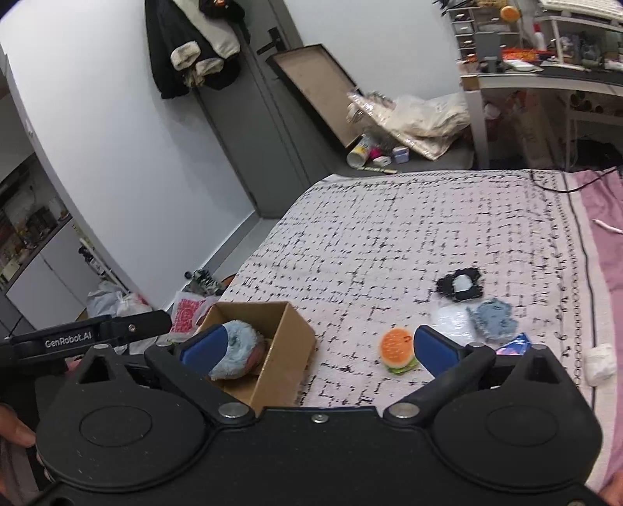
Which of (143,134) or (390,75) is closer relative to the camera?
(390,75)

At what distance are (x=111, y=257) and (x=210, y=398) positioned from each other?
4.782ft

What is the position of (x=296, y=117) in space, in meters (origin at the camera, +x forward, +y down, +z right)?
(1.243, -0.649, -0.106)

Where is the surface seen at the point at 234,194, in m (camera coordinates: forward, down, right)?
(1.727, -0.386, -0.522)

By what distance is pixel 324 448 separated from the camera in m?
0.046

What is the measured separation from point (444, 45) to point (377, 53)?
263mm

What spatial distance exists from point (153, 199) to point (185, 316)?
614mm

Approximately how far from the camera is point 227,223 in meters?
1.695

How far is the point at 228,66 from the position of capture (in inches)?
43.23

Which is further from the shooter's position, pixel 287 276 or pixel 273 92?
pixel 273 92

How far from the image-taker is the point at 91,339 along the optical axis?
0.135 meters

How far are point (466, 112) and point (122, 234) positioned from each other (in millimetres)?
1479

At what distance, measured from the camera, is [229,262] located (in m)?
1.641

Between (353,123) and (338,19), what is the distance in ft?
1.537

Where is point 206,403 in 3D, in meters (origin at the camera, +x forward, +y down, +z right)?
(0.057, 0.033, -0.026)

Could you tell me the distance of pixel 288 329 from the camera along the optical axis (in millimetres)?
360

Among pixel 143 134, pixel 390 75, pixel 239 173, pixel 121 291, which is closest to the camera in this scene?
pixel 390 75

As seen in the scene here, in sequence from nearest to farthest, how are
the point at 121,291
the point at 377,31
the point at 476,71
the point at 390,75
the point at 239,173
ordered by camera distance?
1. the point at 476,71
2. the point at 377,31
3. the point at 390,75
4. the point at 121,291
5. the point at 239,173

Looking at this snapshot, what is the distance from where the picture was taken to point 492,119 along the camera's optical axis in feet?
2.155

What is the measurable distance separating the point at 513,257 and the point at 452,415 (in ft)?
1.390

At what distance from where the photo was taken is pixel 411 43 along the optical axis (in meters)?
0.808

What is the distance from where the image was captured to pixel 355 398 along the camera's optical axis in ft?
1.090

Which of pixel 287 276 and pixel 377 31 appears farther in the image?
pixel 377 31
